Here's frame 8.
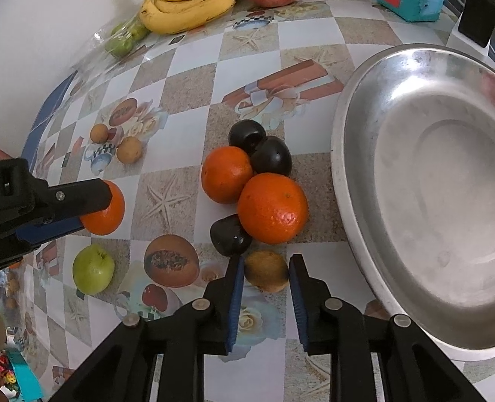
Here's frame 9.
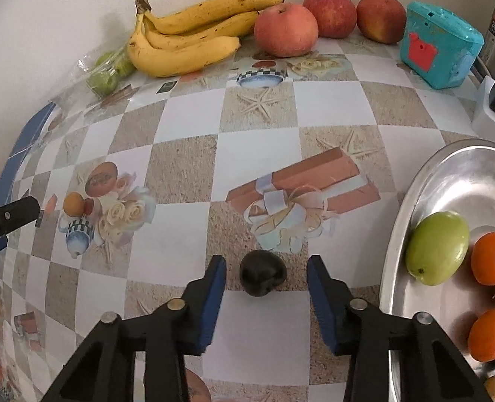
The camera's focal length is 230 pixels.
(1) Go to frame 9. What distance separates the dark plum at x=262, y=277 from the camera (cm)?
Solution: The depth is 11.7 cm.
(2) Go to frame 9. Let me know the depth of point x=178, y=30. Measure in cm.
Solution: About 24.3 cm.
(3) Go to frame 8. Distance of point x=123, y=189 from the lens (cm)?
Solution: Around 20.3 cm.
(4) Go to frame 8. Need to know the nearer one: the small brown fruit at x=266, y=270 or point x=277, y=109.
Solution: The small brown fruit at x=266, y=270 is closest.
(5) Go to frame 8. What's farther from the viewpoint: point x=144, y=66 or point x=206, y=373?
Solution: Point x=144, y=66 is deeper.
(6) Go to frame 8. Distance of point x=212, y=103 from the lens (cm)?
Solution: Approximately 19.7 cm.
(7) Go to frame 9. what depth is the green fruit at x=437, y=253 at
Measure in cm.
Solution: 8.7 cm, roughly.
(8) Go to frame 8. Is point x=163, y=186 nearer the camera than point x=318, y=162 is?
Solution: no
